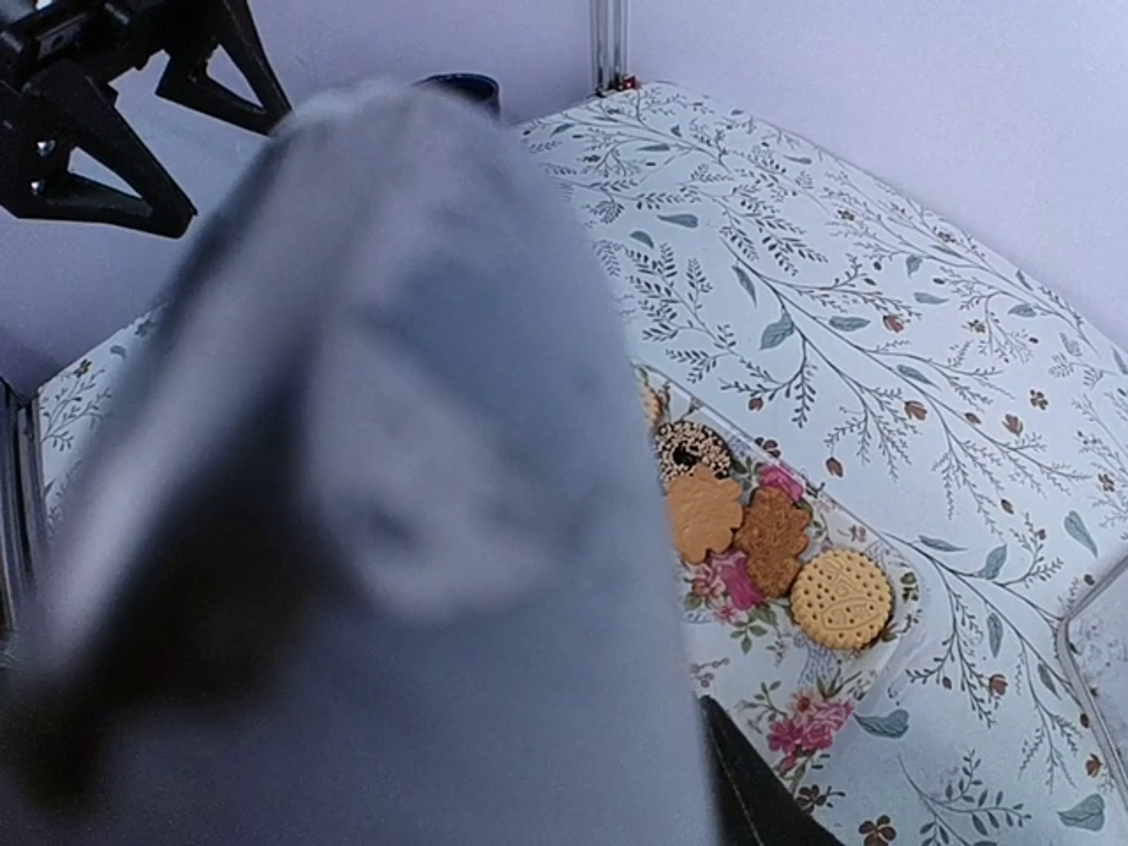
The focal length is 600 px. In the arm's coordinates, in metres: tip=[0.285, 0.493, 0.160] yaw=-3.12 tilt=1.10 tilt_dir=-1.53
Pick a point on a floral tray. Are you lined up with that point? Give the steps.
Floral tray: at (788, 688)
Where the gripper would land if lowered vertically: (591, 779)
Error right in the picture ≈ 0.086 m
Error up in the picture ≈ 0.031 m
Picture right, in the arm's axes = (cos(yaw), sin(yaw)) = (cos(-3.12), sin(-3.12)) = (-1.000, -0.022)
Picture up, in the arm's axes = (-sin(yaw), cos(yaw)) = (0.022, -1.000)
Move = error right × picture right + error up × picture up = 0.086 × (-1.000, -0.022) + 0.031 × (0.022, -1.000) = (-0.085, -0.033) m
Target = tip + move = (0.285, 0.493) + (-0.085, -0.033) = (0.200, 0.460) m
Distance to move = √((-0.085)² + (-0.033)²) = 0.091 m
Lined up (within 0.02 m)? 0.091 ≥ 0.02, so no
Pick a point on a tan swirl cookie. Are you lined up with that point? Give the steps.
Tan swirl cookie: at (839, 594)
Where the gripper would land if lowered vertically: (591, 779)
Error right in the picture ≈ 0.114 m
Error up in the picture ≈ 0.069 m
Picture right, in the arm's axes = (cos(yaw), sin(yaw)) = (cos(-3.12), sin(-3.12)) = (-1.000, -0.022)
Picture up, in the arm's axes = (-sin(yaw), cos(yaw)) = (0.022, -1.000)
Move = error right × picture right + error up × picture up = 0.114 × (-1.000, -0.022) + 0.069 × (0.022, -1.000) = (-0.112, -0.072) m
Target = tip + move = (0.285, 0.493) + (-0.112, -0.072) = (0.173, 0.421) m
Distance to move = √((-0.112)² + (-0.072)²) = 0.133 m
Lined up (within 0.02 m)? 0.133 ≥ 0.02, so no
